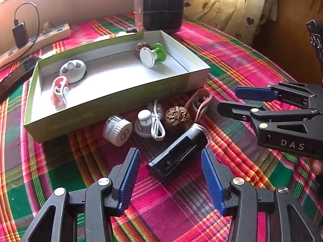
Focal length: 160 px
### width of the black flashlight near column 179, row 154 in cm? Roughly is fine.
2 cm

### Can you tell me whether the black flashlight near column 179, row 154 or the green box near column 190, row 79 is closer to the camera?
The black flashlight

